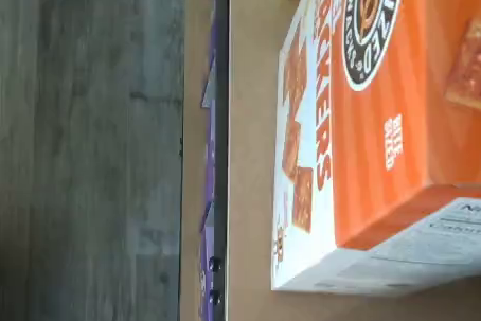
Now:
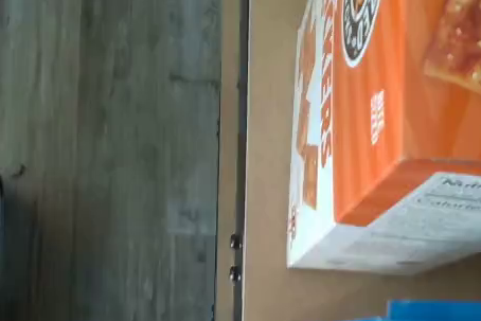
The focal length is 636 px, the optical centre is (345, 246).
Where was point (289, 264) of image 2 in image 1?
[275, 287]
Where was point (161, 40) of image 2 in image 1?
[122, 58]
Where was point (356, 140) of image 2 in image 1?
[365, 164]
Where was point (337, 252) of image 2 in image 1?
[329, 275]
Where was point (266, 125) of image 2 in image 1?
[248, 146]
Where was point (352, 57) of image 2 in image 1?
[357, 81]
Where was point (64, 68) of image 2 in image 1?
[20, 85]
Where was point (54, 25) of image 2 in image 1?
[10, 42]
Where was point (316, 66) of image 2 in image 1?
[308, 88]
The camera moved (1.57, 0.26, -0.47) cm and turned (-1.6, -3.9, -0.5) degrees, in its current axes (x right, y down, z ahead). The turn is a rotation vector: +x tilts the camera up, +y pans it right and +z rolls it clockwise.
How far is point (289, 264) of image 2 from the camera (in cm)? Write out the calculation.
Same point in image 1: (275, 287)
Lens distortion: small
Without the rotation = (275, 287) rotated by (1.6, 3.9, 0.5) degrees = (318, 269)
Disparity in x = 318 - 289 = 29 px
Pixels from centre = 318 - 345 = -27 px
Depth = (focal length * move right - pixels from centre * move ahead) / disparity = (636 * 1.57 - (-27) * (-0.47)) / 29 = (998.52 - 12.69) / 29 = 985.83 / 29 = 34.0 cm
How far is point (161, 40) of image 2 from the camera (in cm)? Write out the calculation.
Same point in image 1: (122, 58)
Lens distortion: small
Without the rotation = (122, 58) rotated by (1.6, 3.9, 0.5) degrees = (170, 41)
Disparity in x = 170 - 161 = 9 px, too small to triangulate
Estimated depth: about 109.8 cm
